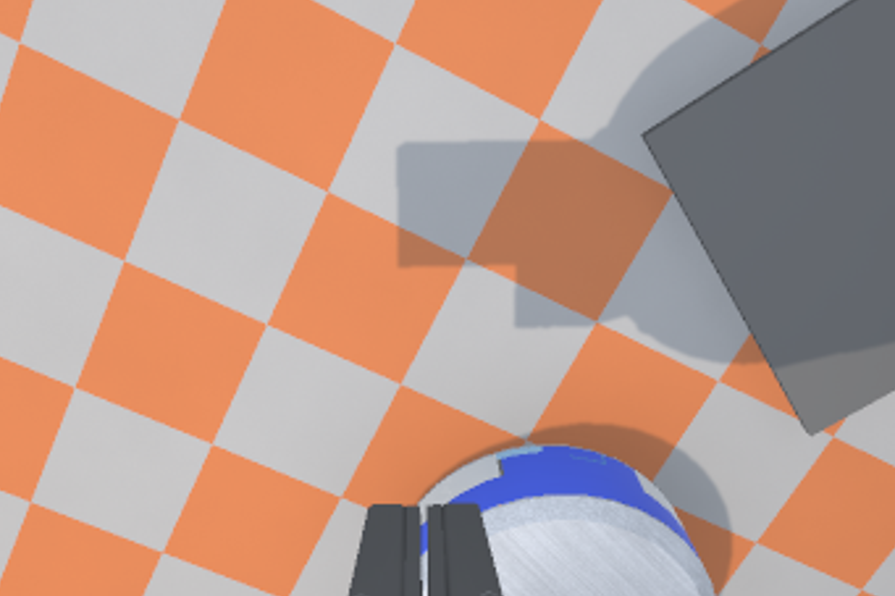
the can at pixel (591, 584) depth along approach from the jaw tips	57 mm.
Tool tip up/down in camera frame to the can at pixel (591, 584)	Down.
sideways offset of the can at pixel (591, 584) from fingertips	Right 41 mm.
